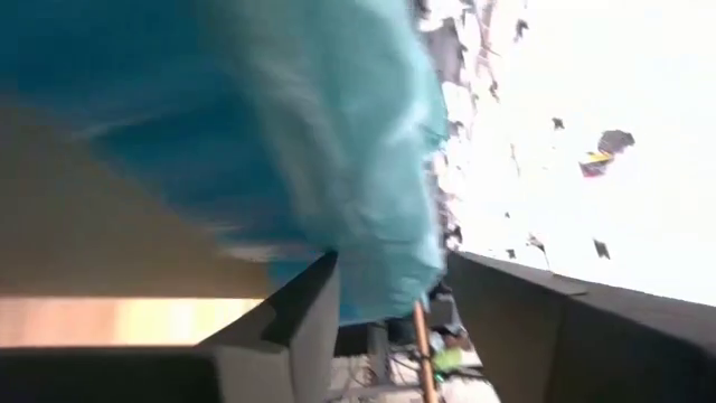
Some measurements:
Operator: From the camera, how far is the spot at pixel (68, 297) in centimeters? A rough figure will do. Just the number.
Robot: 24
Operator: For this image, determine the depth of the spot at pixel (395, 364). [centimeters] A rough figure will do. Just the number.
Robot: 258
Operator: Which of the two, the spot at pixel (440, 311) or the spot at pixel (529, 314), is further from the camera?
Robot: spot at pixel (440, 311)
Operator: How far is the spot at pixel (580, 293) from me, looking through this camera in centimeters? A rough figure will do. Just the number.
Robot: 6
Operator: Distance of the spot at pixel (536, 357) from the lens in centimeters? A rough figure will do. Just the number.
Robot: 7
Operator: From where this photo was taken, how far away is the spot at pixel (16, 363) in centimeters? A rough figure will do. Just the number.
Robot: 3
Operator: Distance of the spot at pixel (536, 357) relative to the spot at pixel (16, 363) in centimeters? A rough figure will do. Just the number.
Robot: 8
